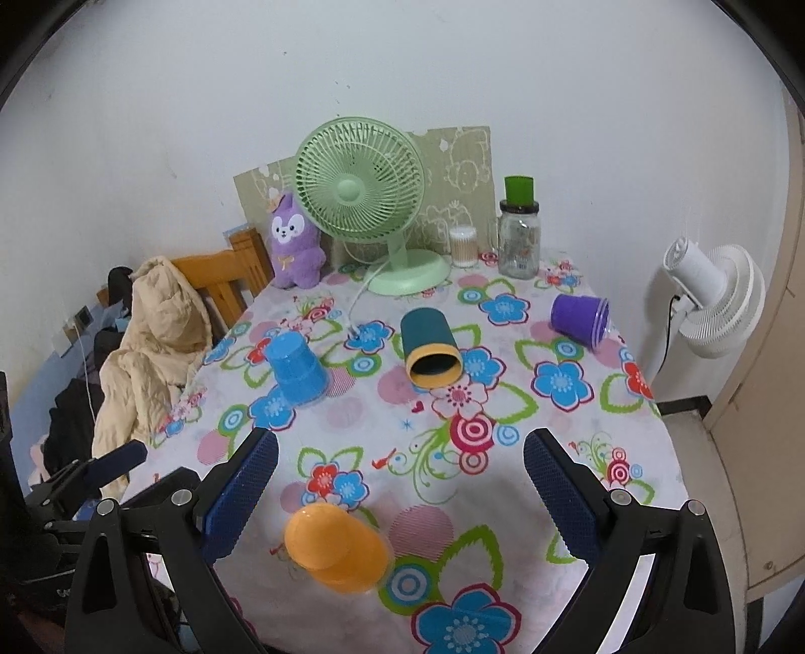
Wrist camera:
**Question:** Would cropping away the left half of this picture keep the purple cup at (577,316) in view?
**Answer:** yes

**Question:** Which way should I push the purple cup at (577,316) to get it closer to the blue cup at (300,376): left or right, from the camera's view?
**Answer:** left

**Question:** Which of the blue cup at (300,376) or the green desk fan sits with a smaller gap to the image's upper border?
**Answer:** the green desk fan

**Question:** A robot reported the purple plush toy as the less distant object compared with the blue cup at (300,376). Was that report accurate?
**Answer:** no

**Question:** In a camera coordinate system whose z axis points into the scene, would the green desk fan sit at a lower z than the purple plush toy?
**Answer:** yes

